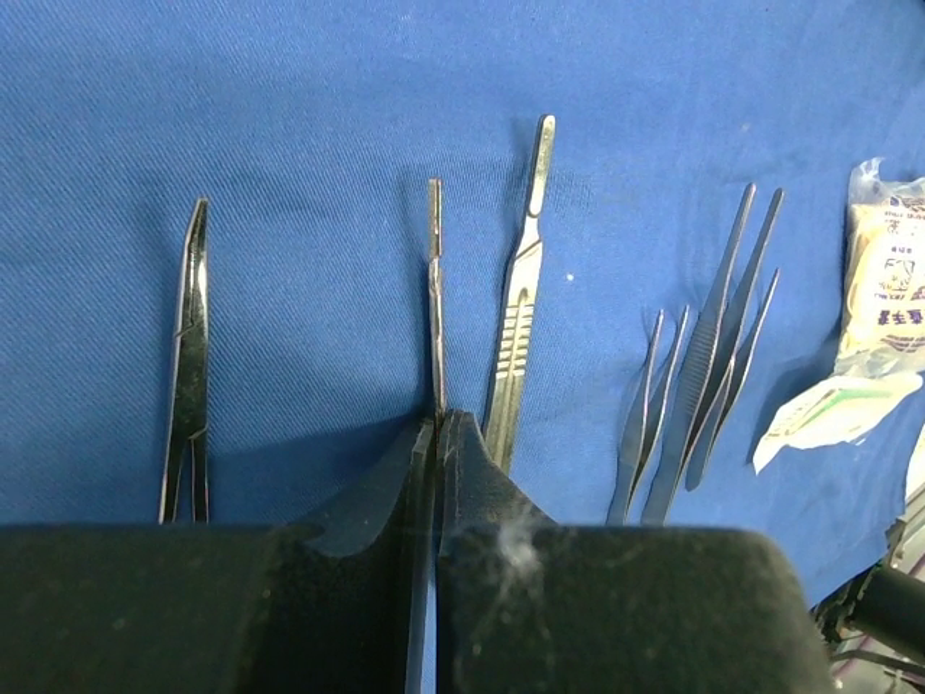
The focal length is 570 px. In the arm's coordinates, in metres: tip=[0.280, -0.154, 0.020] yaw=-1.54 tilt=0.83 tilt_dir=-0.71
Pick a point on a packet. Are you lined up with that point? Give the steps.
Packet: at (882, 346)
Spot straight below the gripper: (440, 425)
Gap right in the picture: about 0.237 m
Gap up in the picture: about -0.014 m (measured parallel to the ground, though from here the point appears above the landing spot)
Picture right, in the arm's axes = (cos(yaw), sin(yaw)) = (cos(-1.54), sin(-1.54)) = (0.031, -1.000)
Picture up, in the arm's axes = (-sin(yaw), cos(yaw)) = (1.000, 0.031)
Move = gap right * picture right + gap up * picture up = 0.237 * (0.031, -1.000) + (-0.014) * (1.000, 0.031) = (-0.007, -0.237) m
New position = tip + move = (0.280, -0.154) + (-0.007, -0.237) = (0.273, -0.391) m
Length of the move = sqrt((-0.007)^2 + (-0.237)^2) = 0.237 m
Lined up (within 0.02 m)? 0.237 >= 0.02, so no
